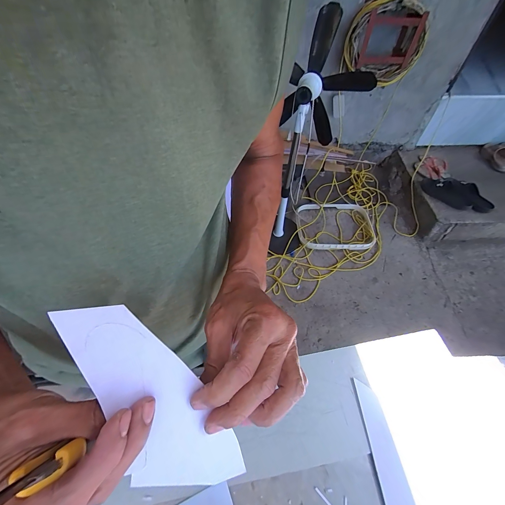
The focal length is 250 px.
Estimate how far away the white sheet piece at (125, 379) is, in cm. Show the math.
Edges: (108, 306), (195, 485)
Actual size ~ 14.6 cm
Size in pixels = sqrt((195 - 108)**2 + (485 - 306)**2) = 199 px
Depth = focal length * actual size / size in pixels = 250 * 14.6 / 199 = 18.3 cm
